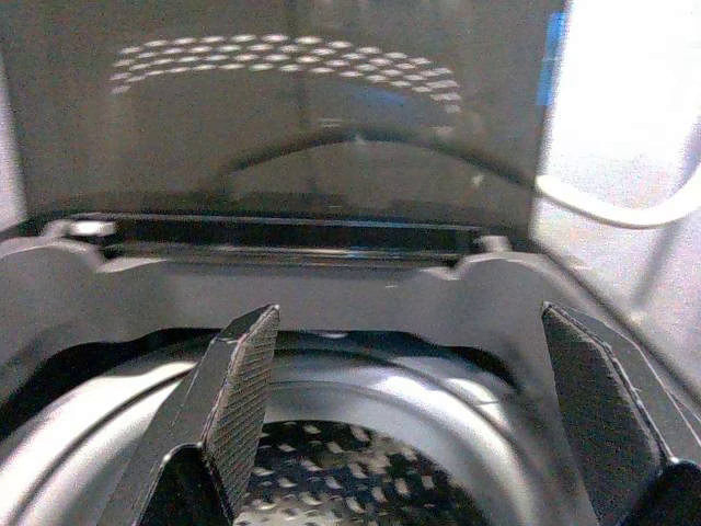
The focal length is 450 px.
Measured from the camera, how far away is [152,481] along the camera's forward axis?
0.202 ft

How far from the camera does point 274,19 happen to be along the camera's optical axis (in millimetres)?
327

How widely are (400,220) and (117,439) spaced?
30.6 centimetres

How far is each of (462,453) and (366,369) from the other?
12.0 centimetres

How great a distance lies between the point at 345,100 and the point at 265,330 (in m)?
0.295

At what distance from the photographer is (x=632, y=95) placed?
51.4cm

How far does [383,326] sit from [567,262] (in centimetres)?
16.1

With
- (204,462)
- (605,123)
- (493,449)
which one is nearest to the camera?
(204,462)

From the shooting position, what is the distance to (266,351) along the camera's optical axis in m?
0.099

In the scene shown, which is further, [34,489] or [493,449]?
[493,449]

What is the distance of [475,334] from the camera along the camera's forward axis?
387mm

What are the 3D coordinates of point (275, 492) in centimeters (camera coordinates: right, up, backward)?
(-9.8, -26.6, -51.0)

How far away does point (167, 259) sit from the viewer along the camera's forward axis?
366 millimetres

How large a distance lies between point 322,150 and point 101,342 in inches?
9.81

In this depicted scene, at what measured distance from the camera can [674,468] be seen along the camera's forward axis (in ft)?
0.219

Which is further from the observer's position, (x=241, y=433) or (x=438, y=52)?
(x=438, y=52)

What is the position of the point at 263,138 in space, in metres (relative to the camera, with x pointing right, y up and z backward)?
(-0.079, 0.100, -0.362)

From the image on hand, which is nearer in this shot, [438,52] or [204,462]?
[204,462]

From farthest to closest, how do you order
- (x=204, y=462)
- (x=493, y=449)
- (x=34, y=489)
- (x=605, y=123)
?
(x=605, y=123), (x=493, y=449), (x=34, y=489), (x=204, y=462)

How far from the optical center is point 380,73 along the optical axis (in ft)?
1.146

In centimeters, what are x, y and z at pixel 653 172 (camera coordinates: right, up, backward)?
(35.4, 10.8, -54.3)

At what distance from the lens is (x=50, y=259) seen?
1.087 feet

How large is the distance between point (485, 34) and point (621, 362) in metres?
0.329
